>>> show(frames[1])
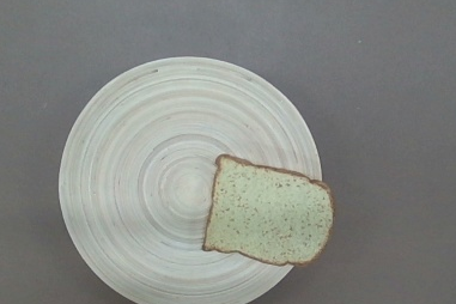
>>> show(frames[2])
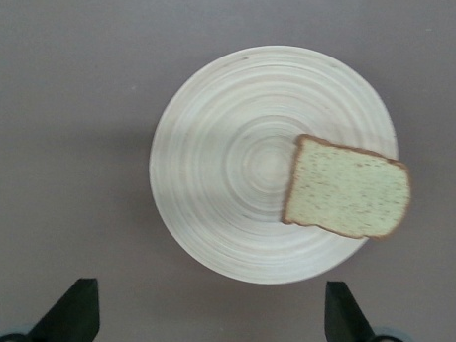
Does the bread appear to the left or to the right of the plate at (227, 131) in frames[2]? Right
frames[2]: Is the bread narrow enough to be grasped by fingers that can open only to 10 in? Yes
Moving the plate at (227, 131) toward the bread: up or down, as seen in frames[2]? Down
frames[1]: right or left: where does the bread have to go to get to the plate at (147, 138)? Left
